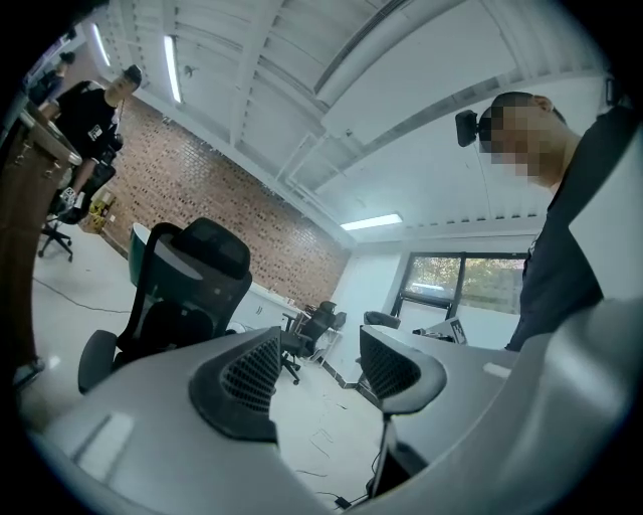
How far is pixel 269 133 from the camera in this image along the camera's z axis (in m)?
2.024

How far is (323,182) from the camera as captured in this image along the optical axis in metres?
2.513

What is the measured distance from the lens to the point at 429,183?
163.2 cm

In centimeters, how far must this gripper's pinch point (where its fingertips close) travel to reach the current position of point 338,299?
335.4

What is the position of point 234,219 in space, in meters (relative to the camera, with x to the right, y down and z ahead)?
(-1.573, -0.642, 2.436)

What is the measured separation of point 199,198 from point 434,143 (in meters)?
3.410

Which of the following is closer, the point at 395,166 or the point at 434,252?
the point at 395,166

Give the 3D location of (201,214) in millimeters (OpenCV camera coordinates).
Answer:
(-2068, -700, 2130)

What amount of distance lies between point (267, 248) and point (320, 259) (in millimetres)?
1202

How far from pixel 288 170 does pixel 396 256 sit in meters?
2.608

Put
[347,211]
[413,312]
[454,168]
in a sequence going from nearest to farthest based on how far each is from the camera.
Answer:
[454,168] → [413,312] → [347,211]

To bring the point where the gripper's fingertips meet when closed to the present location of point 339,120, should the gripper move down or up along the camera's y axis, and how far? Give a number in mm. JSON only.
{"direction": "up", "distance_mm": 1362}

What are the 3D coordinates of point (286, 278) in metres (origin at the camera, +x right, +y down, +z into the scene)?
(-0.730, 0.445, 2.974)

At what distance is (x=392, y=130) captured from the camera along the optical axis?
1.307m

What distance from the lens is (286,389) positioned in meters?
1.435

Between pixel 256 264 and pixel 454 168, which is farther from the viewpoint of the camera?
pixel 256 264

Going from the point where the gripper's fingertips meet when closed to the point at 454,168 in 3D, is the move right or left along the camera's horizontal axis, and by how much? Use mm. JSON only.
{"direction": "right", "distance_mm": 1476}

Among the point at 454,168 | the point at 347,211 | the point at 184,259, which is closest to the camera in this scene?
the point at 184,259

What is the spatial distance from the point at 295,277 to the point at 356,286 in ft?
4.174

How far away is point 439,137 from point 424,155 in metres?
0.291

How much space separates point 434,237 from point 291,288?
2819 mm

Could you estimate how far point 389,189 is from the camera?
6.792ft

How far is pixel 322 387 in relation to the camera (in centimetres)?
179.8

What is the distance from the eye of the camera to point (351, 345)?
7.950 feet

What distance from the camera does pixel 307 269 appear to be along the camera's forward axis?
3.232 m

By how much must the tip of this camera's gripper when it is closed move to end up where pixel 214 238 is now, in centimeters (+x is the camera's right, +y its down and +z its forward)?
(-47.8, -12.7, 46.3)

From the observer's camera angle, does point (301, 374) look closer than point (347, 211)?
Yes
